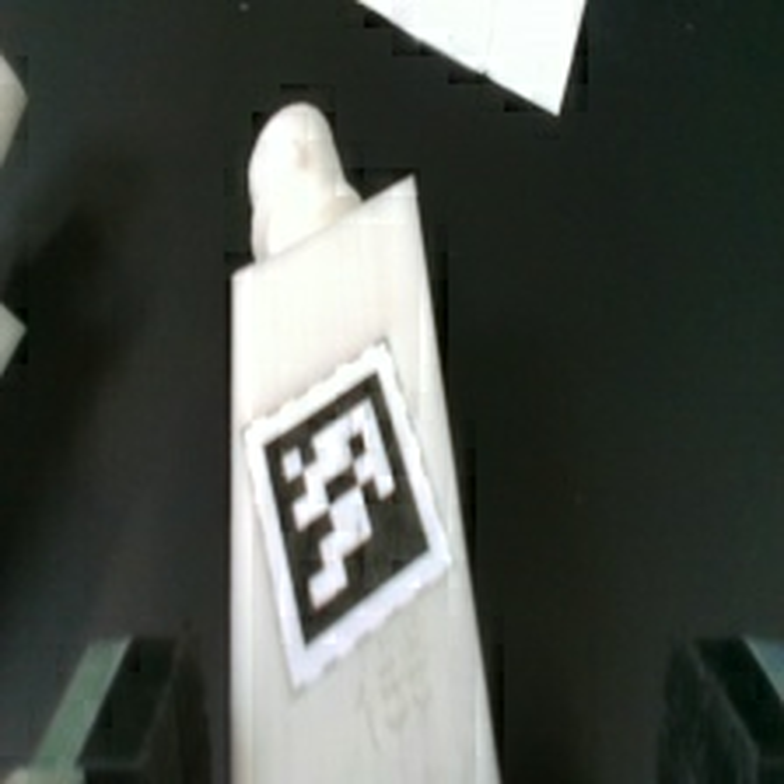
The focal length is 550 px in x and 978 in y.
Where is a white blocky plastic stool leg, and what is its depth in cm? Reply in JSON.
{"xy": [355, 642], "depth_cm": 7.8}
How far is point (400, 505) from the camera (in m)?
0.085
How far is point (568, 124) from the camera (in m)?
0.160
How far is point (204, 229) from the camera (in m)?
0.145
